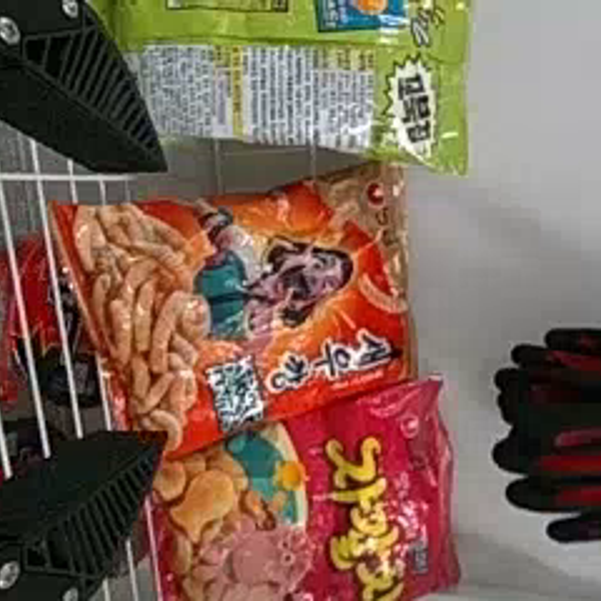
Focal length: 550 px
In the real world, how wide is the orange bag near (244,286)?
0.200 m, roughly.
